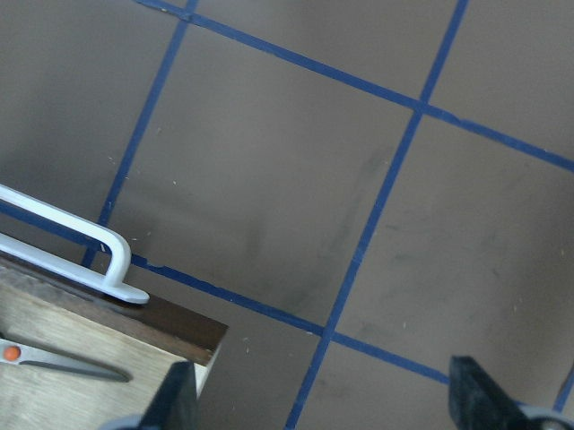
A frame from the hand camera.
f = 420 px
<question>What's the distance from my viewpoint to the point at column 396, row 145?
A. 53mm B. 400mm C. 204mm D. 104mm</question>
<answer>B</answer>
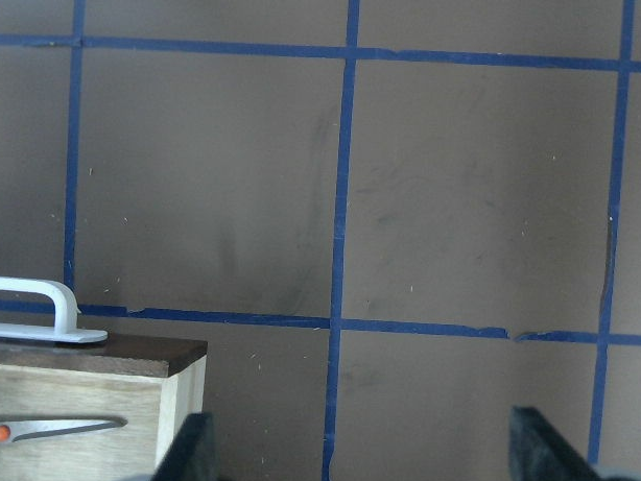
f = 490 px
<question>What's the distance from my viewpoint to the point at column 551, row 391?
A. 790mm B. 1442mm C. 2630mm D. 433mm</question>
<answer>D</answer>
